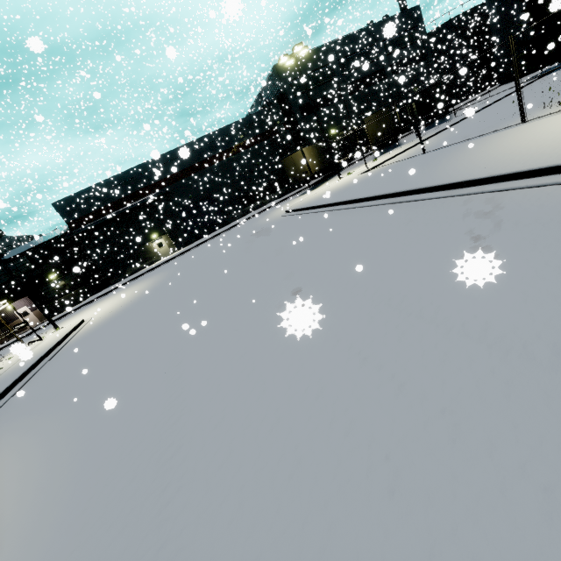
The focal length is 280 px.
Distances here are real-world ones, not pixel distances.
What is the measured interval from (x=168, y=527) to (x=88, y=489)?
1.79m

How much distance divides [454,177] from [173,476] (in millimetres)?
9552

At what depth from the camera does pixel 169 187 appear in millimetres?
35188

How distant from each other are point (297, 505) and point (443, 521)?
110 centimetres

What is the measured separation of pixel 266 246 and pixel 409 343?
10203 millimetres

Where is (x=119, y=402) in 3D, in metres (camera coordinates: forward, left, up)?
(5.61, 3.22, -2.45)

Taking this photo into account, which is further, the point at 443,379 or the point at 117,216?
the point at 117,216

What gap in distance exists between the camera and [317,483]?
8.02ft

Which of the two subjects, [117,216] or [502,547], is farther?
[117,216]

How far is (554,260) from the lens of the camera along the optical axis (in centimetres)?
358

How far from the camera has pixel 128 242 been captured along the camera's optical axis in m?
34.8

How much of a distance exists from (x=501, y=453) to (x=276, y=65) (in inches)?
1768

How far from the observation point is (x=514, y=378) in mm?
2500

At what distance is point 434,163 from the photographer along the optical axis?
37.1 ft

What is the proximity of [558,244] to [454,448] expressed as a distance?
3412 mm

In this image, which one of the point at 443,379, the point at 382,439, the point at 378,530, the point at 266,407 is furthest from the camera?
the point at 266,407

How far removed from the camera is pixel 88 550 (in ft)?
9.52

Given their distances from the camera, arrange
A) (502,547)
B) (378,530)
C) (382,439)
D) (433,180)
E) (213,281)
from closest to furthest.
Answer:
(502,547), (378,530), (382,439), (433,180), (213,281)

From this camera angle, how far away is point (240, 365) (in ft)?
15.6

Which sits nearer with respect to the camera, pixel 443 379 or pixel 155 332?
pixel 443 379

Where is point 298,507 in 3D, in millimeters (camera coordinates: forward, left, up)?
(2336, -150, -1894)

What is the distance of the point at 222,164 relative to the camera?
120 ft

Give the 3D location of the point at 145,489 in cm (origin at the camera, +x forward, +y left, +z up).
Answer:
(328, 157, -244)
